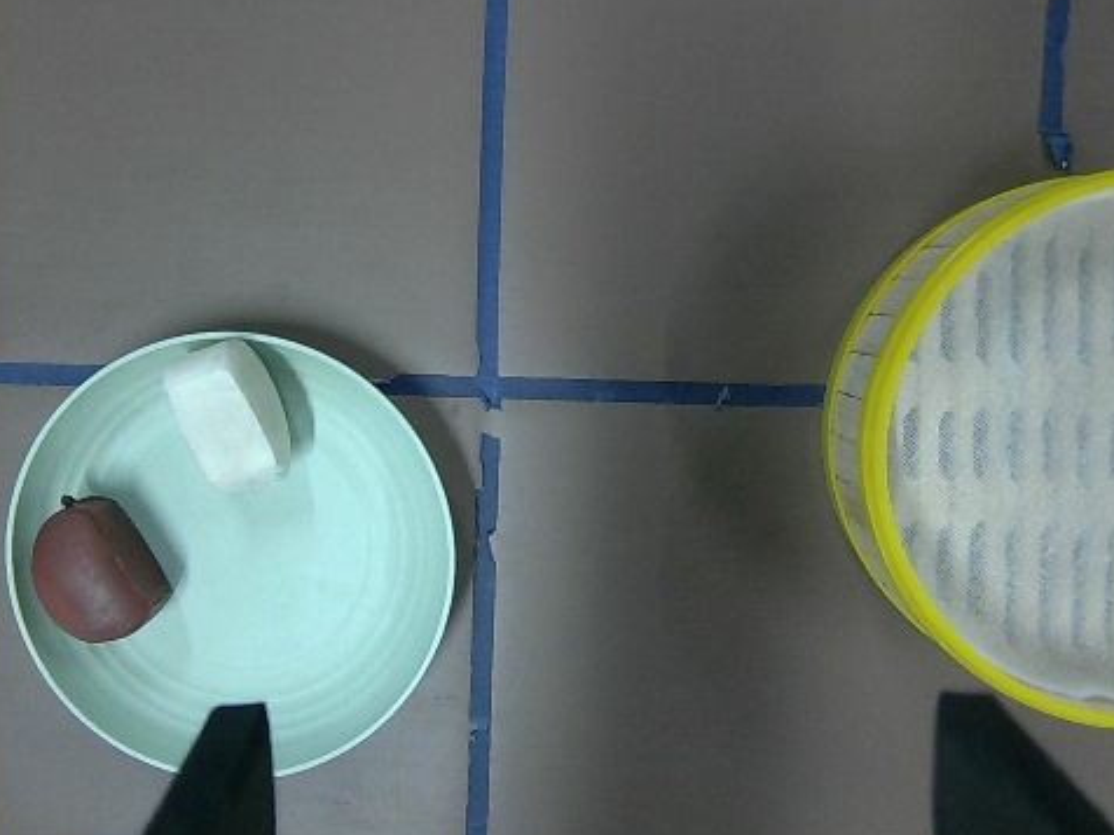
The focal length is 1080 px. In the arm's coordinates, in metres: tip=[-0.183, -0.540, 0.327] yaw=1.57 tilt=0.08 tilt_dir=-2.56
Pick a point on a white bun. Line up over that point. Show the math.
White bun: pixel (230, 410)
Going straight down, the gripper lands at: (572, 437)
Gap right in the image ≈ -0.148 m
Gap up in the image ≈ 0.016 m
Image right, in the arm's axes = (cos(yaw), sin(yaw)) = (cos(1.57), sin(1.57)) = (0.001, 1.000)
Image up, in the arm's axes = (-sin(yaw), cos(yaw)) = (-1.000, 0.001)
Move = gap right * image right + gap up * image up = -0.148 * (0.001, 1.000) + 0.016 * (-1.000, 0.001) = (-0.016, -0.148) m
Target = tip + move = (-0.183, -0.540) + (-0.016, -0.148) = (-0.199, -0.688) m
Length of the move = sqrt((-0.016)^2 + (-0.148)^2) = 0.149 m
Lined up before moving (within 0.02 m)? 0.149 >= 0.02, so no
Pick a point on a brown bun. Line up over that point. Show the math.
Brown bun: pixel (99, 569)
Going straight down, the gripper lands at: (572, 437)
Gap right in the image ≈ -0.206 m
Gap up in the image ≈ -0.053 m
Image right, in the arm's axes = (cos(yaw), sin(yaw)) = (cos(1.57), sin(1.57)) = (0.001, 1.000)
Image up, in the arm's axes = (-sin(yaw), cos(yaw)) = (-1.000, 0.001)
Move = gap right * image right + gap up * image up = -0.206 * (0.001, 1.000) + (-0.053) * (-1.000, 0.001) = (0.053, -0.206) m
Target = tip + move = (-0.183, -0.540) + (0.053, -0.206) = (-0.130, -0.746) m
Length of the move = sqrt(0.053^2 + (-0.206)^2) = 0.213 m
Lined up before moving (within 0.02 m)? 0.213 >= 0.02, so no
